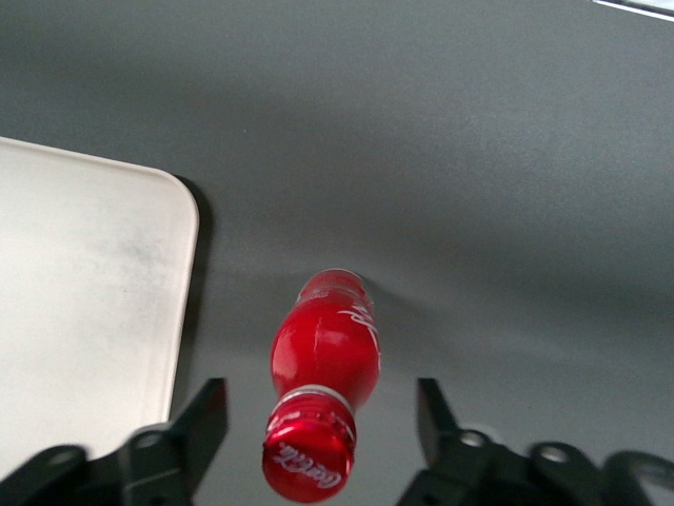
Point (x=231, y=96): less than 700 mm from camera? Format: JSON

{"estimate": true}

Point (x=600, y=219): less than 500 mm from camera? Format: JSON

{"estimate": true}

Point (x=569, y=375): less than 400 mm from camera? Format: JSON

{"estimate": true}

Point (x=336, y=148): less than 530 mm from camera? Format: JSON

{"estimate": true}

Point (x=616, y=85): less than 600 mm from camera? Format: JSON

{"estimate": true}

